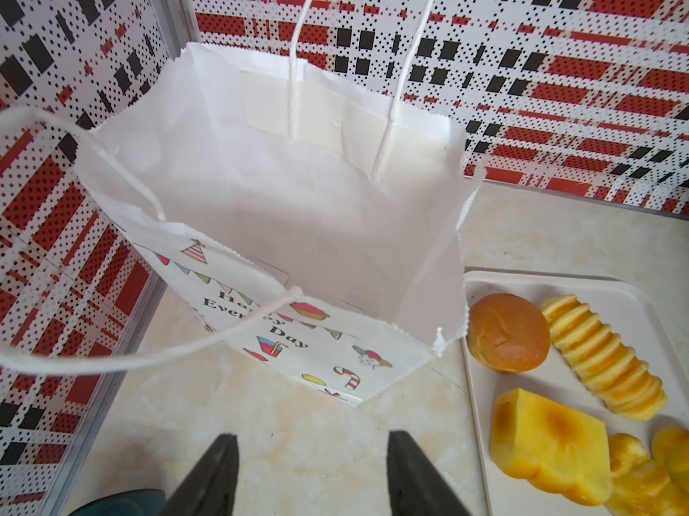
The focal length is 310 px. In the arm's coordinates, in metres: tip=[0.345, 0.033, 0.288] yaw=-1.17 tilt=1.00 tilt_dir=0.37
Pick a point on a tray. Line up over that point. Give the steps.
Tray: at (528, 512)
Where the gripper would land: (299, 461)
Error right in the image: about 0.238 m
Error up in the image: about -0.044 m
Image right, in the arm's axes = (cos(yaw), sin(yaw)) = (cos(-1.17), sin(-1.17)) = (0.390, -0.921)
Image up, in the arm's axes = (-sin(yaw), cos(yaw)) = (0.921, 0.390)
Move = error right * image right + error up * image up = 0.238 * (0.390, -0.921) + (-0.044) * (0.921, 0.390) = (0.052, -0.236) m
New position = tip + move = (0.345, 0.033) + (0.052, -0.236) = (0.397, -0.203) m
Distance to move = sqrt(0.052^2 + (-0.236)^2) = 0.242 m
Lined up before moving (within 0.02 m)? 0.242 >= 0.02, so no
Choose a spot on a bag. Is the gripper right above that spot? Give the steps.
Bag: at (307, 169)
Where the gripper would land: (299, 461)
Error right in the image: about 0.002 m
Error up in the image: about 0.207 m
Image right, in the arm's axes = (cos(yaw), sin(yaw)) = (cos(-1.17), sin(-1.17)) = (0.390, -0.921)
Image up, in the arm's axes = (-sin(yaw), cos(yaw)) = (0.921, 0.390)
Move = error right * image right + error up * image up = 0.002 * (0.390, -0.921) + 0.207 * (0.921, 0.390) = (0.191, 0.079) m
New position = tip + move = (0.345, 0.033) + (0.191, 0.079) = (0.536, 0.112) m
Distance to move = sqrt(0.191^2 + 0.079^2) = 0.207 m
Lined up (within 0.02 m)? 0.207 >= 0.02, so no
